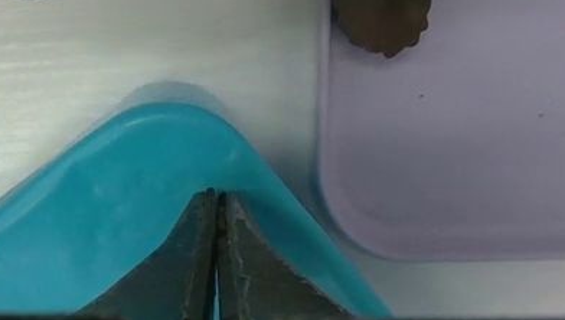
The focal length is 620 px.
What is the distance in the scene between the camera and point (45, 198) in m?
0.144

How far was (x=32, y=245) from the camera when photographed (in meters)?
0.146

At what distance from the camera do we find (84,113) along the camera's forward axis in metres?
0.201

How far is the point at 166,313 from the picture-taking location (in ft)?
0.254

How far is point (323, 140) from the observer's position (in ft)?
0.697

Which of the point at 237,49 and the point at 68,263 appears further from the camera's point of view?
the point at 237,49

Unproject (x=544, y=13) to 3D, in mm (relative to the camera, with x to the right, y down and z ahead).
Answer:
(89, -50, 220)

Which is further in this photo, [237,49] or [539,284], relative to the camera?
[539,284]

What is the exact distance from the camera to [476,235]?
0.233 meters

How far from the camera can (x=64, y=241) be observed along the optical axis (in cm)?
14.7

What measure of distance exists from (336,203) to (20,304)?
0.110 metres

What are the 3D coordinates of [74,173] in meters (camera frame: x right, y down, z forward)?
(-0.050, 0.003, 0.145)

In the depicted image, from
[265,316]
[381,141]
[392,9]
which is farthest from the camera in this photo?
[381,141]

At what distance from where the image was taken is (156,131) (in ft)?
0.477

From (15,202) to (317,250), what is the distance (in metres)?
0.075

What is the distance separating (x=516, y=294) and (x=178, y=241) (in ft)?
0.573

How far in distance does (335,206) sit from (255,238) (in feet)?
0.361

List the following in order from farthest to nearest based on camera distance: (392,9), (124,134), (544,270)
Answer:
(544,270) > (392,9) > (124,134)

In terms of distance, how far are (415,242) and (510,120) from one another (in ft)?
0.178

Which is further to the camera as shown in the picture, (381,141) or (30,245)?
(381,141)

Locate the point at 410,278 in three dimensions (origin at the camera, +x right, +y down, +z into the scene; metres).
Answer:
(0.046, 0.043, 0.234)

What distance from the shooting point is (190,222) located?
4.64 inches

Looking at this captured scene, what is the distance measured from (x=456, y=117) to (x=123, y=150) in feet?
0.410
